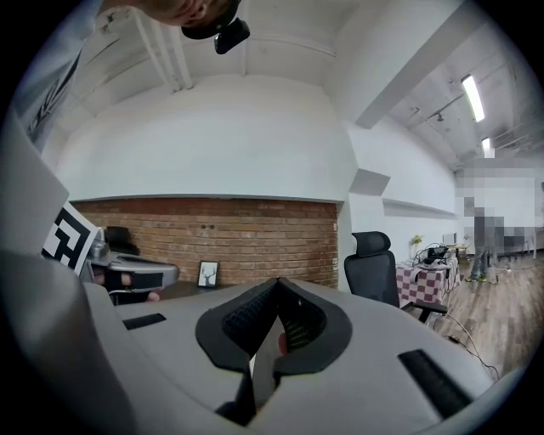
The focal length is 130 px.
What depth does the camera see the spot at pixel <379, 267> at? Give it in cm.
68.6 centimetres.
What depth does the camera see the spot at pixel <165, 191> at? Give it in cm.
77.5 centimetres.
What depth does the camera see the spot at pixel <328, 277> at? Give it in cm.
100.8 centimetres.
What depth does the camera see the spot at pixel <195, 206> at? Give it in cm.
92.7 centimetres.
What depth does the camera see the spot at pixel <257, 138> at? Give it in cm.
94.6 centimetres.
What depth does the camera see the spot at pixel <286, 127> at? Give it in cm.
100.8 centimetres.
